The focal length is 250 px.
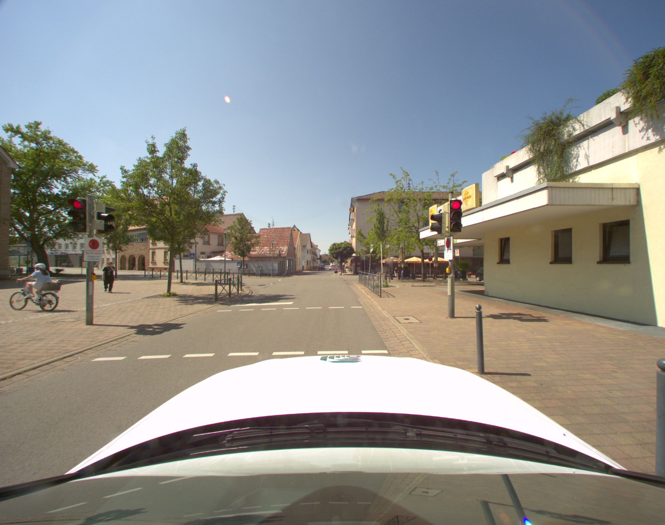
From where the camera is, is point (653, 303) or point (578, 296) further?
point (578, 296)

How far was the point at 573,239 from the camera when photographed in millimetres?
6986

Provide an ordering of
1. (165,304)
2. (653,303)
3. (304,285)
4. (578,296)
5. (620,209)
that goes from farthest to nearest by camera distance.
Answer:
(304,285) → (165,304) → (578,296) → (620,209) → (653,303)

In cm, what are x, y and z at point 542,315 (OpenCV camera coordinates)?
(519, 137, 629)

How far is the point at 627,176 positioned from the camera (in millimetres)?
5786

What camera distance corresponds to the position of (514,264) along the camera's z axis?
29.9 feet

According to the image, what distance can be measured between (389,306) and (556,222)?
18.4 ft

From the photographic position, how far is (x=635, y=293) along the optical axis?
5602mm

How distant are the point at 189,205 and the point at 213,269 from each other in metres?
28.0

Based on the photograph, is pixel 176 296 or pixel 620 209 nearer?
pixel 620 209

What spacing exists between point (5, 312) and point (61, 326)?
378 cm

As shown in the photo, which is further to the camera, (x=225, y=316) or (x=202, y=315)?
(x=202, y=315)

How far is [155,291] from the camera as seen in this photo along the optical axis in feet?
47.8

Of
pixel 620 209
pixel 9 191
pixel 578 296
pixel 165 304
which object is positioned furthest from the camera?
pixel 9 191

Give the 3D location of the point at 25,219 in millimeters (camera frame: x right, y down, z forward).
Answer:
(-36205, -4724, 28917)

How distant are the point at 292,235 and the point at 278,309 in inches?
1377

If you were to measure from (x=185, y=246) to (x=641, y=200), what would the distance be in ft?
83.4

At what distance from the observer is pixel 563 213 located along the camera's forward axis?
670 cm

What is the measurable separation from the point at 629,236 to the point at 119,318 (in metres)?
13.1

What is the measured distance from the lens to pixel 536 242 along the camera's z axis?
821 centimetres

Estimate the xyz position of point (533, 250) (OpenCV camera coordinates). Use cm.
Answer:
(656, -35, 831)

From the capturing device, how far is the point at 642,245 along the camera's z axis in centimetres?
547

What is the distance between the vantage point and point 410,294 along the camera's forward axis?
11.1m
